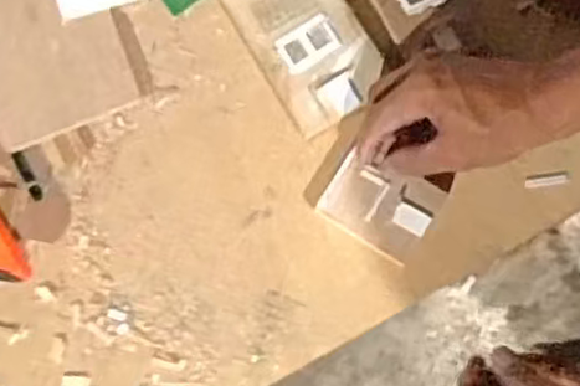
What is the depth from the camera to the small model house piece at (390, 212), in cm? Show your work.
Opposite edges: (333, 174), (427, 231)
True span across the line of sight ≈ 7.5 cm
Span in pixels = √((427 - 333)² + (231 - 174)²) = 110 px
Focal length ≈ 850 px
Depth = focal length × true span / span in pixels = 850 × 7.5 / 110 = 58.0 cm
